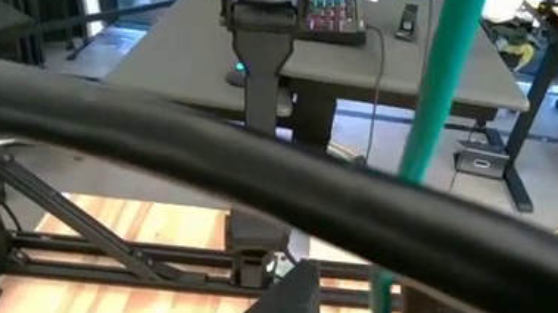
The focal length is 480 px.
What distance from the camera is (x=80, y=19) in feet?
9.642

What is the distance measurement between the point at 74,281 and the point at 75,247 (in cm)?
5.6

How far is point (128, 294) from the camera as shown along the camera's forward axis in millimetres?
686

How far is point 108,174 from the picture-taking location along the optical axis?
2160mm

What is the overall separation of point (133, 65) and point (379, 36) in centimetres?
50.7

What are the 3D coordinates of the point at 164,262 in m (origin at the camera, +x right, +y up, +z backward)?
(-0.174, -0.163, -0.730)

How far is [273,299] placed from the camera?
0.267ft

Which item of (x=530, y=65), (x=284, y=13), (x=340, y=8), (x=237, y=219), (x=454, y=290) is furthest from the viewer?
(x=530, y=65)

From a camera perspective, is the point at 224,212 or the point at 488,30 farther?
the point at 488,30

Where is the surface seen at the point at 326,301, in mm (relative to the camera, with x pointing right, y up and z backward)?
(70, -216, -684)

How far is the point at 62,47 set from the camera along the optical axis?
3180 millimetres

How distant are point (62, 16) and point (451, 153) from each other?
93.79 inches

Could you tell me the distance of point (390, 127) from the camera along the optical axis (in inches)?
111.02

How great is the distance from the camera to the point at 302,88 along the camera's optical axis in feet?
2.866

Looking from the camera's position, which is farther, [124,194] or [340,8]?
[124,194]

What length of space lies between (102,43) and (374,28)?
8.986ft

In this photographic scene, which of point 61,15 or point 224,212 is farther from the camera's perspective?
point 61,15

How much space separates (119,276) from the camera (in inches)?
27.46

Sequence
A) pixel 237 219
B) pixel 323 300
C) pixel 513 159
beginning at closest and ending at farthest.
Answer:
pixel 237 219 < pixel 323 300 < pixel 513 159

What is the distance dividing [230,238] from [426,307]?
54.7 centimetres

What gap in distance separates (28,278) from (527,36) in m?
2.852

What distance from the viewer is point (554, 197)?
7.678 feet

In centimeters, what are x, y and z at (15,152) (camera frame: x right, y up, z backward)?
(-118.5, 1.4, -224.7)
